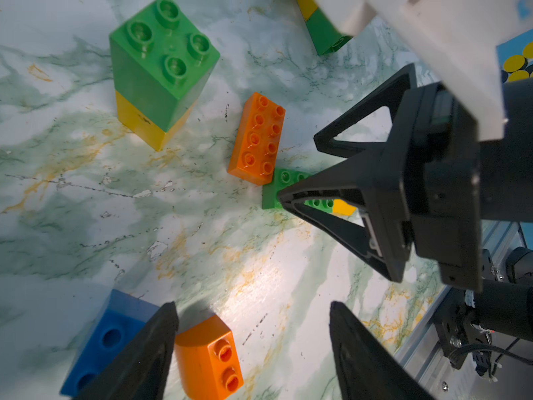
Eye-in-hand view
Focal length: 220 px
A tight bounding box around the blue brick at (105, 343) must grow to also include the small orange sloped lego brick at (210, 357). Which side edge has to be pushed outward, the left or right one? Right.
Drawing a vertical divider line midway between the small orange sloped lego brick at (210, 357) and the blue brick at (105, 343), which side of it is the small orange sloped lego brick at (210, 357) on, right or left? Right.
